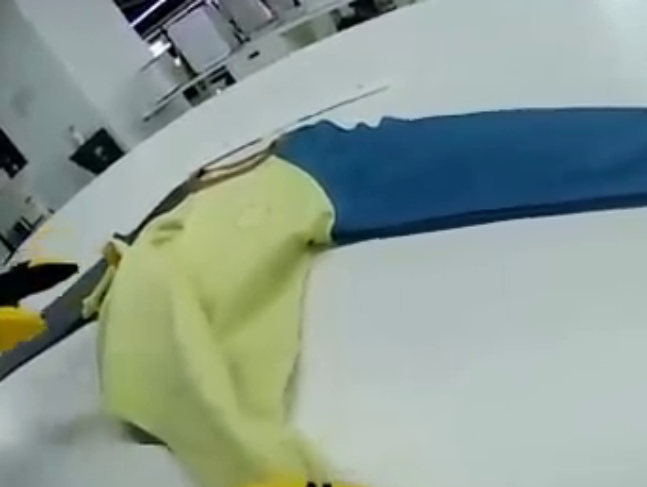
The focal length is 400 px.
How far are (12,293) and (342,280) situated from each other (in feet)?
0.89

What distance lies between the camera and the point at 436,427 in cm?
12.3

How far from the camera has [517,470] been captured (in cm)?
9.7

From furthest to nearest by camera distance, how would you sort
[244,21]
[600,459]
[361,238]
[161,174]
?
[244,21]
[161,174]
[361,238]
[600,459]

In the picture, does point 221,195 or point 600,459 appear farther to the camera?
point 221,195

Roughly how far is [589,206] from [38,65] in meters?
3.19

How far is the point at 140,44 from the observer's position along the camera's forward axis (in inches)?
111.61

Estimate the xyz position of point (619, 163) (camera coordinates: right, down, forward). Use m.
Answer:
(0.158, -0.048, 0.167)

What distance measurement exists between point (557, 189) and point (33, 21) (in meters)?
3.17

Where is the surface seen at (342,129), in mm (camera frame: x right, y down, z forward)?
(18, -105, 355)

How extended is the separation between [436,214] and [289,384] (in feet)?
0.38

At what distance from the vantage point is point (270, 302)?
0.22 metres

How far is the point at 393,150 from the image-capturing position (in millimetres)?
283

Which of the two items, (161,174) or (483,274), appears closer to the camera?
(483,274)

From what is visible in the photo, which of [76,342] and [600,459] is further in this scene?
[76,342]

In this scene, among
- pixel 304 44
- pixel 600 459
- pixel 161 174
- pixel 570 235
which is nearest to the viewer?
pixel 600 459

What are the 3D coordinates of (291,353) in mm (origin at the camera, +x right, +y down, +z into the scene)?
(-15, 51, 178)

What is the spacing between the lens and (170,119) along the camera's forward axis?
2.72 meters

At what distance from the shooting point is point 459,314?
15.6 cm

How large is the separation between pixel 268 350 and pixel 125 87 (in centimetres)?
308.0

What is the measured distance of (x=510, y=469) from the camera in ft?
0.33

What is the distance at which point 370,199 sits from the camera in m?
0.25

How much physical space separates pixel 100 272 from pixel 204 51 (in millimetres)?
2226
